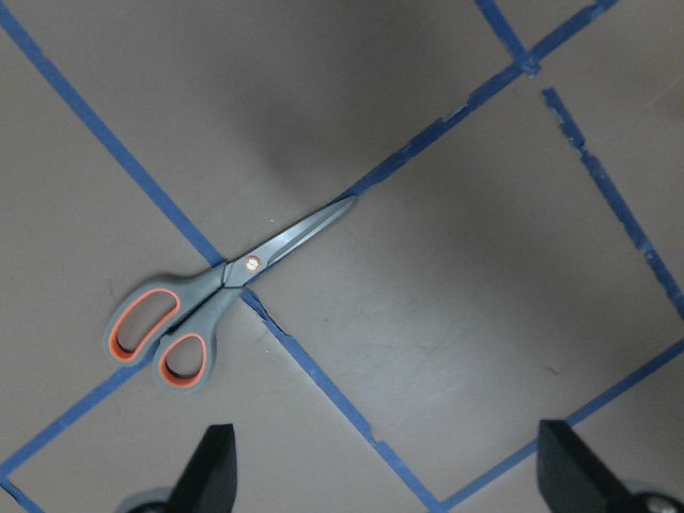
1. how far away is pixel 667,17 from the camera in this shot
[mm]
312 mm
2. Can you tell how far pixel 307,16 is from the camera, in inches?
12.0 in
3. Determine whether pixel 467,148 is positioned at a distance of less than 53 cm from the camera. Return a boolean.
true
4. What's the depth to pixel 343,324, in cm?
35.4 cm
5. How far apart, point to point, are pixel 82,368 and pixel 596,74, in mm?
406 mm
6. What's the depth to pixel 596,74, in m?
0.319 m
